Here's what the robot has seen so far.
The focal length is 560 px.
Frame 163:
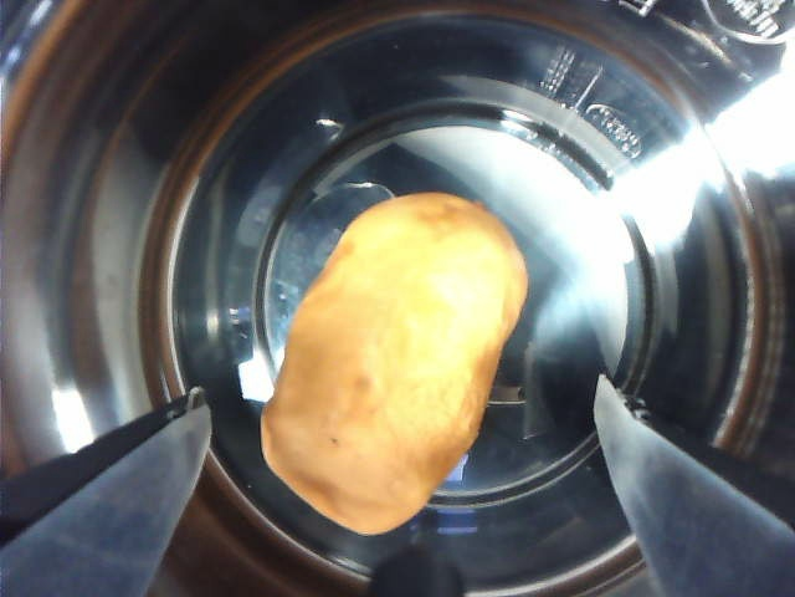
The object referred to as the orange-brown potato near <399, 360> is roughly 8.4 centimeters long.
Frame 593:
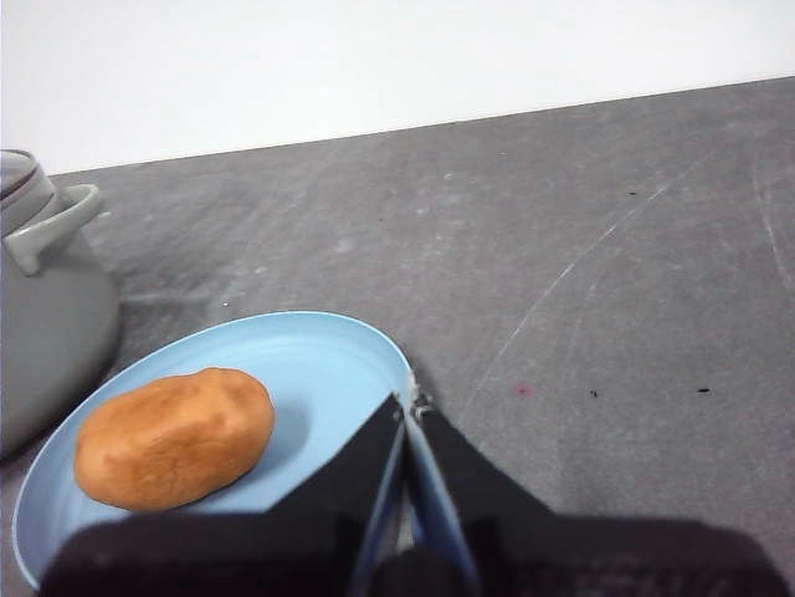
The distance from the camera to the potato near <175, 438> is 24.9 centimeters.
